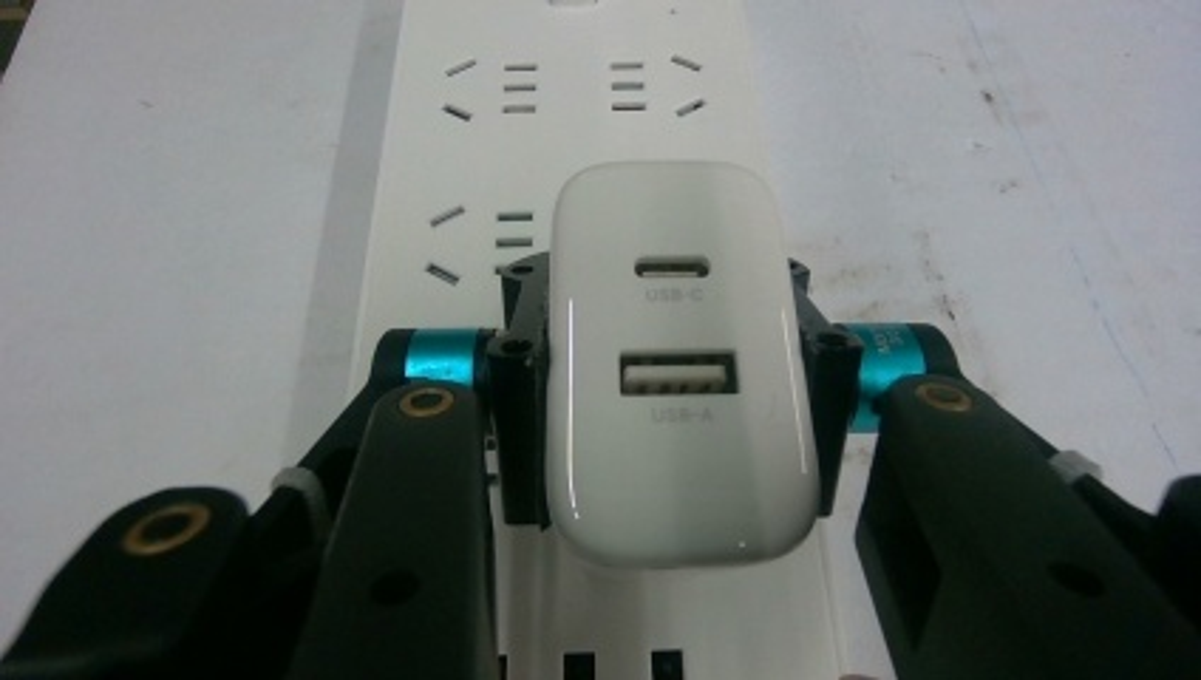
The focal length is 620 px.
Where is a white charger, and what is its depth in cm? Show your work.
Location: (681, 454)
Edge pixels: (550, 364), (800, 364)
Span in pixels = 800 − 550 = 250 px
True span ≈ 3.4 cm
Depth = focal length × true span / span in pixels = 620 × 3.4 / 250 = 8.4 cm
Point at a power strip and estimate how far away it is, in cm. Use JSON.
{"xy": [553, 89], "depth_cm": 14.3}
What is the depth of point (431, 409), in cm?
7.6
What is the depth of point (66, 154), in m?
0.174
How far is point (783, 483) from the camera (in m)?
0.076
